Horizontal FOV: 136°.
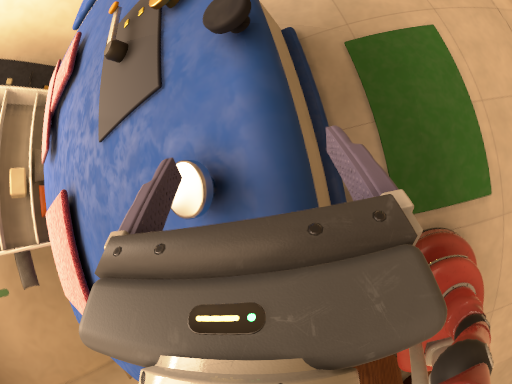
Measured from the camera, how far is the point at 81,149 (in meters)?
0.426

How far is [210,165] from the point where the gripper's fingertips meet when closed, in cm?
8.0

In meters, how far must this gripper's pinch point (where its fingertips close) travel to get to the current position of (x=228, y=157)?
0.061

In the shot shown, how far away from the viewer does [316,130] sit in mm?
971

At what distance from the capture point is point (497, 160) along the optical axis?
57.5 cm

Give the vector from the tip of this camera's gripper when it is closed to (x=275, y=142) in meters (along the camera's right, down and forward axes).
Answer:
(0.023, -0.017, 0.043)

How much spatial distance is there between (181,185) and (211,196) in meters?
0.031

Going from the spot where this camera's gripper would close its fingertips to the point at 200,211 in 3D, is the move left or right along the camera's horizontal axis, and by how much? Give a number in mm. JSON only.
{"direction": "left", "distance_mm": 44}

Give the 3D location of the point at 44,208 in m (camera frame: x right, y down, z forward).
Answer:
(-2.274, 0.177, 1.510)

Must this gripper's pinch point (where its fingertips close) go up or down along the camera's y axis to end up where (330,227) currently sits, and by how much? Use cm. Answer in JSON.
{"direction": "down", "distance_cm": 3.8}

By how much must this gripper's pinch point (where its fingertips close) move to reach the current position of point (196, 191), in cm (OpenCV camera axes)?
(-4.7, 2.8, 3.2)

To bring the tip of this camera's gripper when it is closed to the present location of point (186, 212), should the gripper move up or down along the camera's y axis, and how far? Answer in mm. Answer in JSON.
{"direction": "down", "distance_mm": 47}

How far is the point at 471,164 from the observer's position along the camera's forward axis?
65.0 centimetres

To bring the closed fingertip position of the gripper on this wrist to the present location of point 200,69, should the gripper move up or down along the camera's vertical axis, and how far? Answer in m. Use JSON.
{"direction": "up", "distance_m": 0.115}

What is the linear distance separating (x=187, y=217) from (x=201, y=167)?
4.8 cm

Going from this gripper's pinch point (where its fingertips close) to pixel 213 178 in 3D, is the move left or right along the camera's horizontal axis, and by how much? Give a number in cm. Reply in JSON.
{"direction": "left", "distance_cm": 3.9}

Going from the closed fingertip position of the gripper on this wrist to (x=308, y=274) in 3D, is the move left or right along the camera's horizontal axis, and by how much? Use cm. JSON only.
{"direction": "right", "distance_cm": 1.8}

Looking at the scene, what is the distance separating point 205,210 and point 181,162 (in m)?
0.049

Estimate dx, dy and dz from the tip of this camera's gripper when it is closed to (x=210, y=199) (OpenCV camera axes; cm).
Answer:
(-3.5, 3.5, 3.7)

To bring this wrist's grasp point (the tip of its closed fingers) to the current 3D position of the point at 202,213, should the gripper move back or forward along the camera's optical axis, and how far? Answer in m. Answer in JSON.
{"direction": "forward", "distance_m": 0.040}
